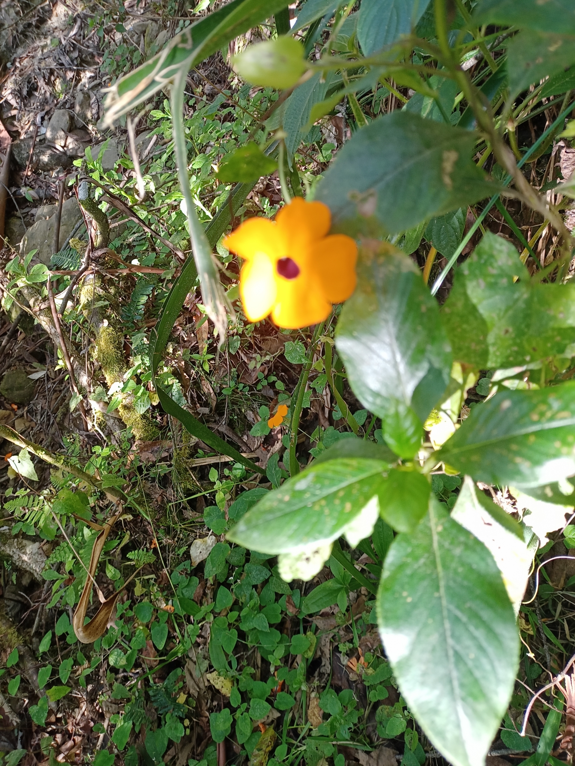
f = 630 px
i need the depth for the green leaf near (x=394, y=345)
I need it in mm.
About 213 mm from the camera.
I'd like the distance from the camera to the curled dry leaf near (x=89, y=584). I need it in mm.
It's roughly 605 mm from the lens.
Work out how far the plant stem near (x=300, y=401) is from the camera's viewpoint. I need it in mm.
388 mm or so.
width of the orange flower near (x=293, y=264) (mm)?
Close to 43 mm.
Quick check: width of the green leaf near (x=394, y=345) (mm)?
Close to 36 mm.
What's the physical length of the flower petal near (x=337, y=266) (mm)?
22 mm end to end.
